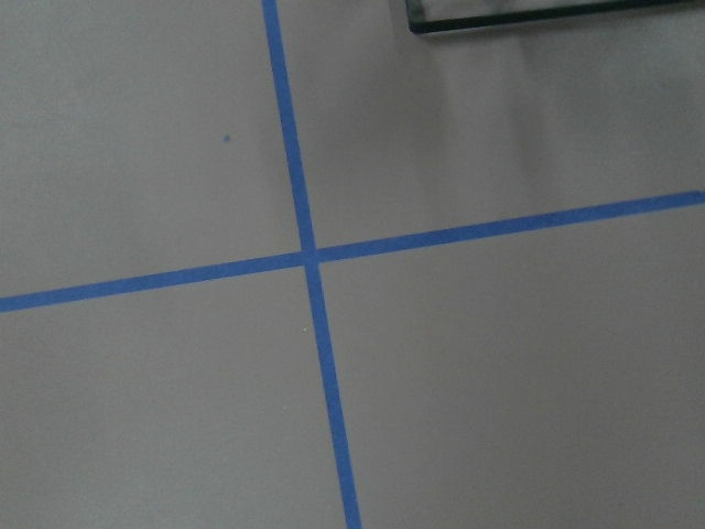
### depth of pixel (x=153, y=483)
0.351 m

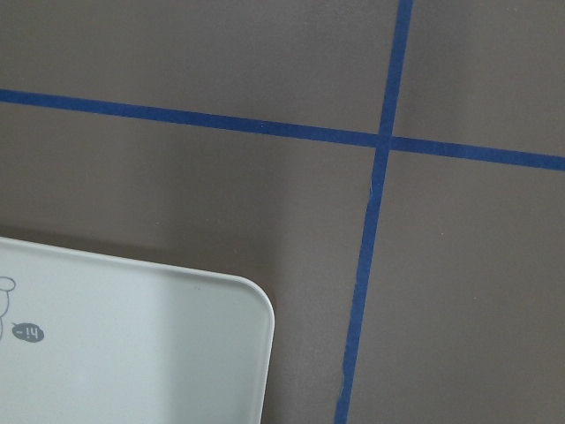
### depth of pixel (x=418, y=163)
0.305 m

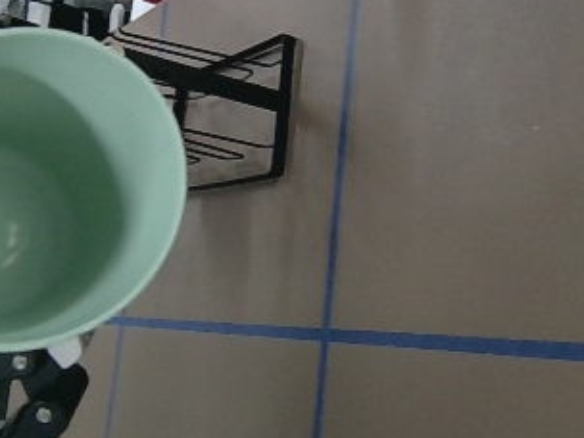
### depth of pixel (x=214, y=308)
0.847 m

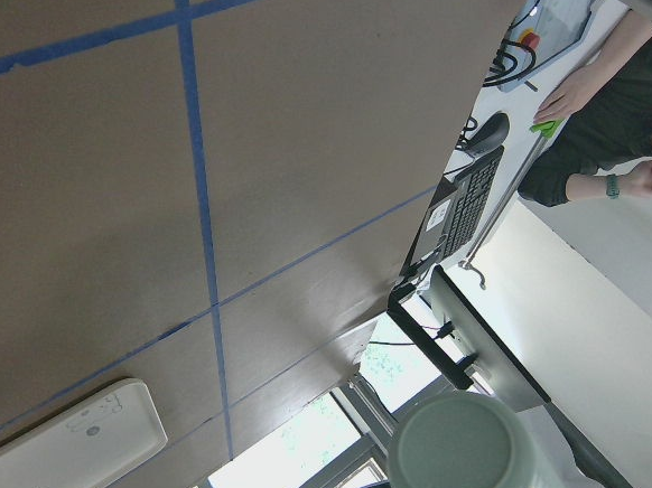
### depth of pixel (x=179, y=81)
0.364 m

